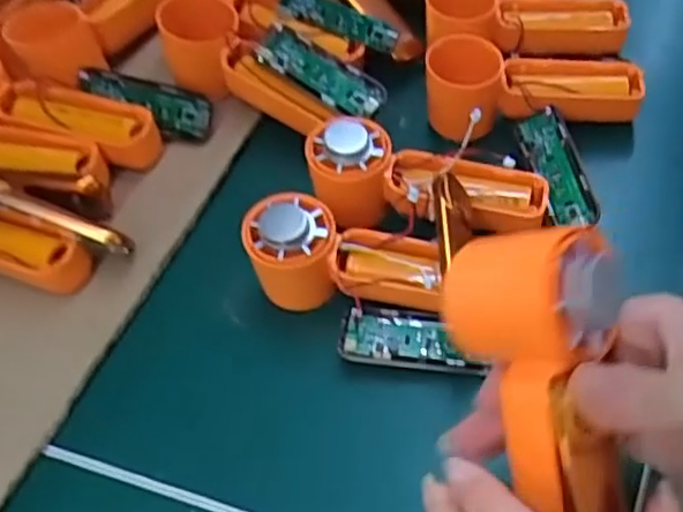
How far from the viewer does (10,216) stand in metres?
0.418

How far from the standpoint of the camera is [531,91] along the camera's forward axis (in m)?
0.429

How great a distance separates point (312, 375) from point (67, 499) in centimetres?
12.2

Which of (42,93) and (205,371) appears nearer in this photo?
(205,371)

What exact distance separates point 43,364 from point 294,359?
123 mm

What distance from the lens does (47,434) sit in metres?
0.378

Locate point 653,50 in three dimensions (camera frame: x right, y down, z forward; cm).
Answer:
(25.2, -16.8, 56.9)

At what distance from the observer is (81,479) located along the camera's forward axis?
36.5cm

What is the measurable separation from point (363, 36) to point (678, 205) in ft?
1.172

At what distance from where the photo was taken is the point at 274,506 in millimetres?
338

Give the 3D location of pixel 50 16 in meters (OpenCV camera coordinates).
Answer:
(-0.161, -0.135, 0.486)

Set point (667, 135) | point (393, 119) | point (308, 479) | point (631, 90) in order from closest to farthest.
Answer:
point (308, 479) < point (631, 90) < point (393, 119) < point (667, 135)

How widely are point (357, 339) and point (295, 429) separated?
0.052 metres

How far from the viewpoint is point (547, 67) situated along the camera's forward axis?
439mm

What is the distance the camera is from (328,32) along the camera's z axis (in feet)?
1.595

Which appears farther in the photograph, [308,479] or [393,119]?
[393,119]

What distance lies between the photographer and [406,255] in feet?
1.237

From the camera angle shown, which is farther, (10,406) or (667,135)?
(667,135)

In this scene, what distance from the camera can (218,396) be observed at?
0.378m

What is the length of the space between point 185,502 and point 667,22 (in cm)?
48.7

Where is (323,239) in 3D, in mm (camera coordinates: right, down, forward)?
(-7, -7, 369)

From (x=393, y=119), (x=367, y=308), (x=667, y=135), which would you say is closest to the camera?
(x=367, y=308)

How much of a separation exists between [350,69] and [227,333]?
0.168 meters
